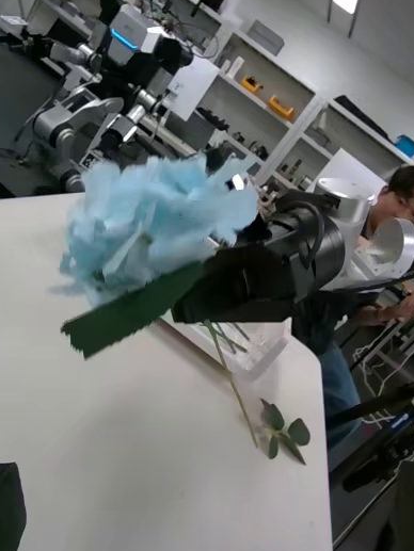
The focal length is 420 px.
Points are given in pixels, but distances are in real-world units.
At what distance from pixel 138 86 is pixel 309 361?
66.65 inches

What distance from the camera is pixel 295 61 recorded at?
5.296m

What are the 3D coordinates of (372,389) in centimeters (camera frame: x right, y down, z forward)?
(150.0, 103.3, 377.4)

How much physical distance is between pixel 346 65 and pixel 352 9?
869mm

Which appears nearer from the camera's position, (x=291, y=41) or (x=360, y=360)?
(x=360, y=360)

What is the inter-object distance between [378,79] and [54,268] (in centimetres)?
568.0

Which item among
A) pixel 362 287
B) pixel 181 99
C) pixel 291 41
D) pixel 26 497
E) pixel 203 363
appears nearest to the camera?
pixel 26 497

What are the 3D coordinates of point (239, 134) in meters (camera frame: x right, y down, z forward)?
(0.441, -1.915, 5.631)

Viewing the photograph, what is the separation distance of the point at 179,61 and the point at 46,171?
0.946 meters

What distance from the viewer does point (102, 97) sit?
217.1 cm

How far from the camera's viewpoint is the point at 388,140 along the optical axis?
532.8 cm

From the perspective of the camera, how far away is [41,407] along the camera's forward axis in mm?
443

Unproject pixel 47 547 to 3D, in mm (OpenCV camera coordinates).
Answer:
(-129, 220, 339)

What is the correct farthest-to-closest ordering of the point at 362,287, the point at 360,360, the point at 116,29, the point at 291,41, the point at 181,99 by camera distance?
the point at 291,41 > the point at 360,360 > the point at 181,99 > the point at 116,29 > the point at 362,287

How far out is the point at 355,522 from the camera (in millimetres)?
1225

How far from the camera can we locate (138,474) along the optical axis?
45.0 cm

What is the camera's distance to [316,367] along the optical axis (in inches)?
41.00

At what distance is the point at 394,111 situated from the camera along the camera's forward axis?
5.256 meters

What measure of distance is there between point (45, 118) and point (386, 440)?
6.394 ft

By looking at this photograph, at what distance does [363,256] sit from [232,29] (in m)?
5.738

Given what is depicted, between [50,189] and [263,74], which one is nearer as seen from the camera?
[50,189]

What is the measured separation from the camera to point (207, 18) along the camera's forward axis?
5276mm

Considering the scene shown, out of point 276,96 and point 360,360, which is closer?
point 360,360
